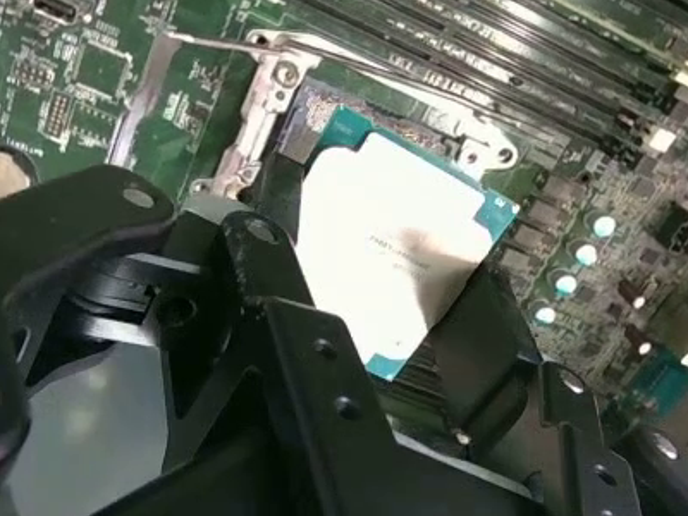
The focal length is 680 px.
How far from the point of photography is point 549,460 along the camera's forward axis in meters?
0.097

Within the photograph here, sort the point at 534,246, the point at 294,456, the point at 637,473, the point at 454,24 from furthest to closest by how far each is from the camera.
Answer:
1. the point at 534,246
2. the point at 454,24
3. the point at 637,473
4. the point at 294,456

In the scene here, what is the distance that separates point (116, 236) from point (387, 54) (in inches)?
6.26

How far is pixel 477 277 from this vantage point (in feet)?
0.488

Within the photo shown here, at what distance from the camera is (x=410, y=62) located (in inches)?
9.16

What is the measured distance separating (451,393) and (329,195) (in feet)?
0.157

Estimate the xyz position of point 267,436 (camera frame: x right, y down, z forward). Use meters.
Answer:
(-0.009, 0.021, 0.078)

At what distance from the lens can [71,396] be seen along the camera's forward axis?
0.225 metres

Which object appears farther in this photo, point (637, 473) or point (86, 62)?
point (86, 62)

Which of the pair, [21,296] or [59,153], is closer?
[21,296]

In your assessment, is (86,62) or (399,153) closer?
(399,153)

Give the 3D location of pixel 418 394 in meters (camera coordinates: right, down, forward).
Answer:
(0.032, 0.058, 0.289)

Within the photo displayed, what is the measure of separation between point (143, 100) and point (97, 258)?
95 mm

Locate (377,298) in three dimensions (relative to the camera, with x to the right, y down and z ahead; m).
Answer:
(0.007, 0.009, 0.151)

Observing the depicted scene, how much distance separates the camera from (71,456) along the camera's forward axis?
7.97 inches

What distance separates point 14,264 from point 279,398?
0.035 metres

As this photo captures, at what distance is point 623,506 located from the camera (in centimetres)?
8.8

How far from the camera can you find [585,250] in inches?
10.10

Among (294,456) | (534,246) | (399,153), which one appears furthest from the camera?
(534,246)

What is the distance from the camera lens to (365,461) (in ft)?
0.236

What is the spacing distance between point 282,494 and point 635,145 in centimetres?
20.5

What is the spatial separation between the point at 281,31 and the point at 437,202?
0.371 ft

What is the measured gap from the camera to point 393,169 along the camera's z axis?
0.140 m
